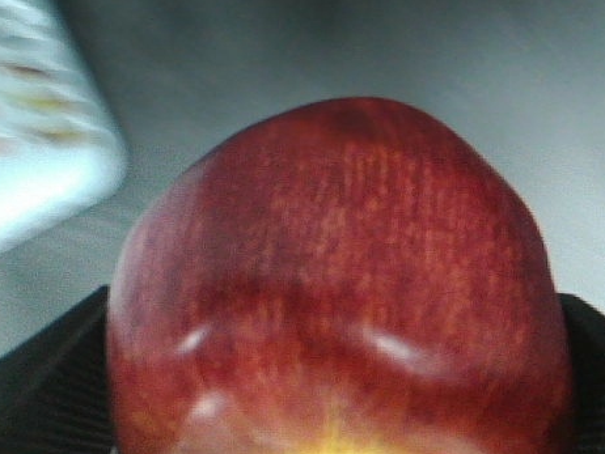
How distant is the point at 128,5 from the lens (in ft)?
1.171

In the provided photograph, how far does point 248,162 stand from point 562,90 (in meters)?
0.231

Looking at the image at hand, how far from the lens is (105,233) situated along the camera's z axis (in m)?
0.397

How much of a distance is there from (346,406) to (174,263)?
3.3cm

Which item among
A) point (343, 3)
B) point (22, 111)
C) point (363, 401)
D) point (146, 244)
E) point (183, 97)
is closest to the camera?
point (363, 401)

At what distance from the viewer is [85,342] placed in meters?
0.101

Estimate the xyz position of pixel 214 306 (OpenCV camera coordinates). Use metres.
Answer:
(-0.012, 0.011, 0.091)

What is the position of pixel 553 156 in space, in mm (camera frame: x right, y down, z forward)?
(117, -33, 297)

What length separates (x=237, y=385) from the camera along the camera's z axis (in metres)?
0.089

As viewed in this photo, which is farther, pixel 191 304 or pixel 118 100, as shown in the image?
pixel 118 100

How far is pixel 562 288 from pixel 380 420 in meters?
0.247

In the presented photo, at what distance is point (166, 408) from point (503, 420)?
0.047 metres

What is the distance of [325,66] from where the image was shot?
32.9 centimetres

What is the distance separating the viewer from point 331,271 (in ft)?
0.295

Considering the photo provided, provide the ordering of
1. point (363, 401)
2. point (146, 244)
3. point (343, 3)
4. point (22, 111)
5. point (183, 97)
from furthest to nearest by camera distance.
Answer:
point (183, 97) → point (343, 3) → point (22, 111) → point (146, 244) → point (363, 401)

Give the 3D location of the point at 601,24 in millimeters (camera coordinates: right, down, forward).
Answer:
(133, -90, 279)

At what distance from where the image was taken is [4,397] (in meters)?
0.083

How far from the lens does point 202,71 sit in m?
0.354

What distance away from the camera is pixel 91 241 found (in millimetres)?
402

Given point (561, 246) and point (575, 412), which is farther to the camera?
point (561, 246)

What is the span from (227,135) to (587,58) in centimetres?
18.7

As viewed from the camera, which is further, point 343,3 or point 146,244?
point 343,3

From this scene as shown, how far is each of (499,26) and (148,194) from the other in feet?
0.702
